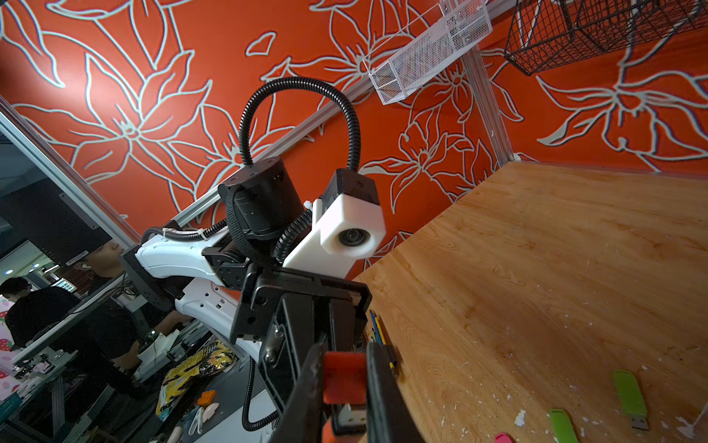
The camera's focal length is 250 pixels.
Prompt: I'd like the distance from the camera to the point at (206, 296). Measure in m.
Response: about 0.427 m

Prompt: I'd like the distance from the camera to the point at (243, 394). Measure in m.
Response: about 0.624 m

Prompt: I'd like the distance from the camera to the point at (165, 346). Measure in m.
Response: about 1.121 m

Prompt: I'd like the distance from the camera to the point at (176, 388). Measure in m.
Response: about 0.714 m

